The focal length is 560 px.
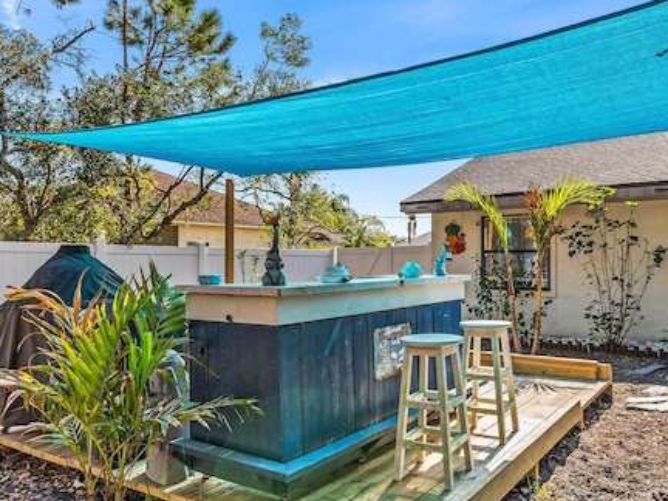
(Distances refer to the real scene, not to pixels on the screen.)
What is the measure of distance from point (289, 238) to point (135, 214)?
371 centimetres

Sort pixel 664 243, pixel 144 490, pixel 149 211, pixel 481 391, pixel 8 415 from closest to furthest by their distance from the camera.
pixel 144 490 < pixel 8 415 < pixel 481 391 < pixel 664 243 < pixel 149 211

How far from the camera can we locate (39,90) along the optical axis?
30.5 ft

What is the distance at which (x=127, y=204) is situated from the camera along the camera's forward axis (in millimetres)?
10144

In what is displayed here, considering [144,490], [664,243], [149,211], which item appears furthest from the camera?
[149,211]

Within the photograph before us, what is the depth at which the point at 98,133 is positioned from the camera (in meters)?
4.19

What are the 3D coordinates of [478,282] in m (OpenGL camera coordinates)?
(2.40, -0.52, -9.03)

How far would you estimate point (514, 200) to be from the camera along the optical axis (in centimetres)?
833

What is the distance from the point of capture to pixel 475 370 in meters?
3.87

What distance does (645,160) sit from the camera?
8.03m

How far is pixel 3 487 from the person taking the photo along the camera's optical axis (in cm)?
372

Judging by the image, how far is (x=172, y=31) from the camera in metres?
11.2

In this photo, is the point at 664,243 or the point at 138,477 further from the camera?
the point at 664,243

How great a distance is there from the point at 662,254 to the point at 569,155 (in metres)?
2.58

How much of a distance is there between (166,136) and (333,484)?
8.88 ft

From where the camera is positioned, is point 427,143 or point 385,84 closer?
point 385,84

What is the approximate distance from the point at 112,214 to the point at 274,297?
810 cm

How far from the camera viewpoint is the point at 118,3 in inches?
433

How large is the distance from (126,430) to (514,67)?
249 centimetres

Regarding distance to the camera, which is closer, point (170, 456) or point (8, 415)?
point (170, 456)

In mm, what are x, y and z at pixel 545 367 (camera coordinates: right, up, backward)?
(2228, -1230, -5698)

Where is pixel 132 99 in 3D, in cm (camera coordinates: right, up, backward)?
(-339, 256, -973)

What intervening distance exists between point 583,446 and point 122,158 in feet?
27.8
